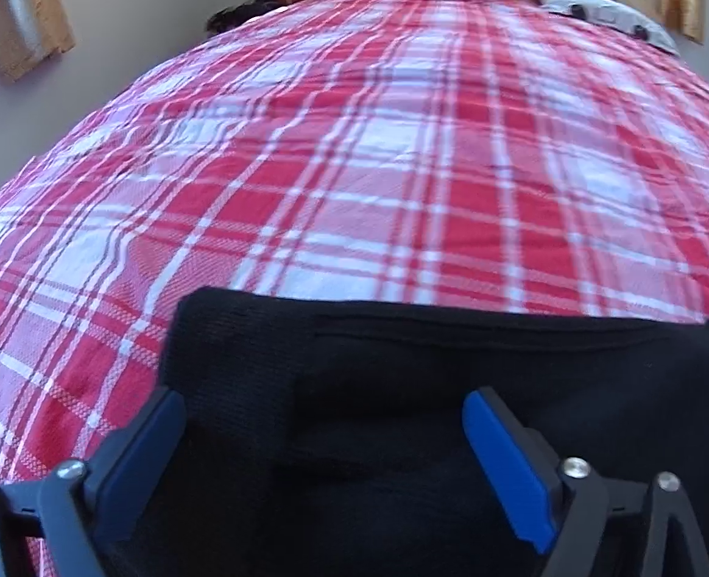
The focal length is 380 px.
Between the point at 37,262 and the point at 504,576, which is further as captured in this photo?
the point at 37,262

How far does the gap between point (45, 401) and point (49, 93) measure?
134.2cm

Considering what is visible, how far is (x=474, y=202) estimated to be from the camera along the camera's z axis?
0.662 feet

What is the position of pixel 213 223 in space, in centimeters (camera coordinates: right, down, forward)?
(-7.9, -3.7, 19.7)

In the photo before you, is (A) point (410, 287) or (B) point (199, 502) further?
(A) point (410, 287)

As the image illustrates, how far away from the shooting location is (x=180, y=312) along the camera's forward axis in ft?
0.411

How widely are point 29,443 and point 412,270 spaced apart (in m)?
0.203

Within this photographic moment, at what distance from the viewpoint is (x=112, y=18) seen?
954 millimetres

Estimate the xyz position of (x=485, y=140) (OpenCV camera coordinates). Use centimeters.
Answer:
(9.8, -10.8, 24.9)

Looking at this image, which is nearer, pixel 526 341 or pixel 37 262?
pixel 526 341

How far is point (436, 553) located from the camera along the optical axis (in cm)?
8.9

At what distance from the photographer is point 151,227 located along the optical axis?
19.8 centimetres

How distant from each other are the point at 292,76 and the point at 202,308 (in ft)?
1.109

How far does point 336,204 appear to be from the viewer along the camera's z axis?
7.99 inches

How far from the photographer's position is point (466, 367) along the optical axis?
119mm

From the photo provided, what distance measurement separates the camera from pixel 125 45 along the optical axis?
106.8cm

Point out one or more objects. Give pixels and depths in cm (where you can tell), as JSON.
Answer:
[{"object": "black pants", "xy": [455, 420], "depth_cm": 11.4}, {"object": "pale patterned pillow", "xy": [607, 14]}]

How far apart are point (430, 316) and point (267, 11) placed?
168.2 cm
